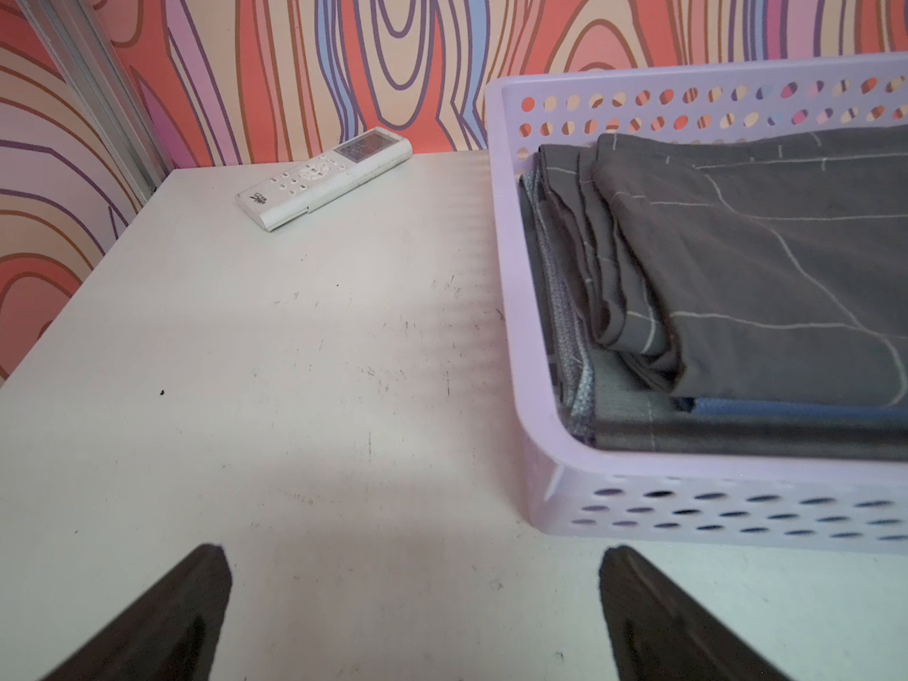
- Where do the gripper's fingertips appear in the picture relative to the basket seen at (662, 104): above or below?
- Below
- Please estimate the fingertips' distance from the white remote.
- Approx. 304 mm
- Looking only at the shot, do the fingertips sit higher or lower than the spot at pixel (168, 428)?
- Lower
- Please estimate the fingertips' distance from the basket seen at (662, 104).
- Approx. 306 mm
